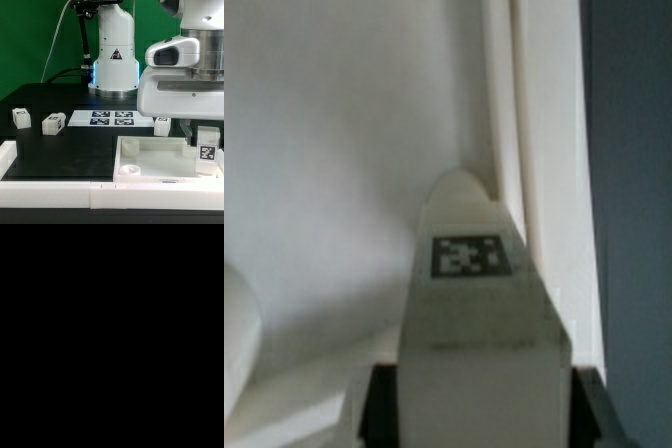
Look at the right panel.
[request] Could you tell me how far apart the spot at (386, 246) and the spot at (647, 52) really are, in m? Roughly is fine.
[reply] 0.13 metres.
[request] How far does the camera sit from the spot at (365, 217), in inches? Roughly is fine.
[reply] 6 inches.
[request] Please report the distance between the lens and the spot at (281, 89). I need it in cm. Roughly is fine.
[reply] 13 centimetres.
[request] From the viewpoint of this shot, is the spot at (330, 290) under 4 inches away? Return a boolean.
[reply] False
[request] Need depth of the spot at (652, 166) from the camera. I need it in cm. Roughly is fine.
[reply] 15 centimetres.
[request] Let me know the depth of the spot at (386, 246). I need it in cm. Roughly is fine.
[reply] 14 centimetres.
